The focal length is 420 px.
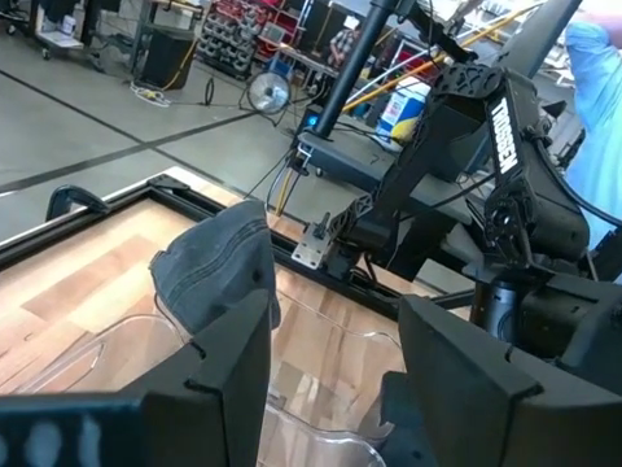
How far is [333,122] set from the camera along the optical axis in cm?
107.2

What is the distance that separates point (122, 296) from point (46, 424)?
0.533 m

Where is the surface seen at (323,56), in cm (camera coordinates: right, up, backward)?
(12.6, 186.4, -443.3)

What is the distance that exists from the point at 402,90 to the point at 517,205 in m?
1.038

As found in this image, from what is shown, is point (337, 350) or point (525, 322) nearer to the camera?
point (525, 322)

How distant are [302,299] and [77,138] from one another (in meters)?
2.768

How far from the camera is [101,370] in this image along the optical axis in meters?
0.415

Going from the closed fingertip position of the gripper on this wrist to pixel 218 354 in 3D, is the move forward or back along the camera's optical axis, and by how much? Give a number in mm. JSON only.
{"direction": "back", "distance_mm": 40}

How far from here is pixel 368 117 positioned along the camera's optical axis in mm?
1378

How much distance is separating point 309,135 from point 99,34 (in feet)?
14.277

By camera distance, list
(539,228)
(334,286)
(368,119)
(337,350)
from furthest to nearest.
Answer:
(368,119)
(334,286)
(337,350)
(539,228)

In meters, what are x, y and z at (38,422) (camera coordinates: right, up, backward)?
(-0.023, -0.016, -0.034)

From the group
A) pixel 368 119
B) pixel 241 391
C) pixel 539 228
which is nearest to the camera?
pixel 241 391

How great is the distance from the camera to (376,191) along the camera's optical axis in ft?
2.179

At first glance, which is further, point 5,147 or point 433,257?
point 5,147

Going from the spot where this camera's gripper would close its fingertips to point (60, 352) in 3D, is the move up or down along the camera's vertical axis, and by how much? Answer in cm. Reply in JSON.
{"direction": "down", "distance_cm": 10.1}

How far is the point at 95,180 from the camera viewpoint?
8.062ft

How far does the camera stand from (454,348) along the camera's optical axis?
7.7cm

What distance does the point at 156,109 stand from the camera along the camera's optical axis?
3933mm

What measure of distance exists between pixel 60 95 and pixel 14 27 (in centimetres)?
138.7

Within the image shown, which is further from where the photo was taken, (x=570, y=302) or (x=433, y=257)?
(x=433, y=257)

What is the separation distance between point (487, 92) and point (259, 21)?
4727 millimetres

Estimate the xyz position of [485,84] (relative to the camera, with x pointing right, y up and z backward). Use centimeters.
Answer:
(19.4, 16.5, -47.0)

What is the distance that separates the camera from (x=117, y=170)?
2673 millimetres

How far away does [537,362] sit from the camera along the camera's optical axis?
7.0 cm

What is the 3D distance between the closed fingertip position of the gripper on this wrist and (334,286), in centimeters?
64.2

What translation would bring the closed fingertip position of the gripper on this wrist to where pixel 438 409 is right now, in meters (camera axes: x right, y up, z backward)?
(0.018, -0.015, 0.026)
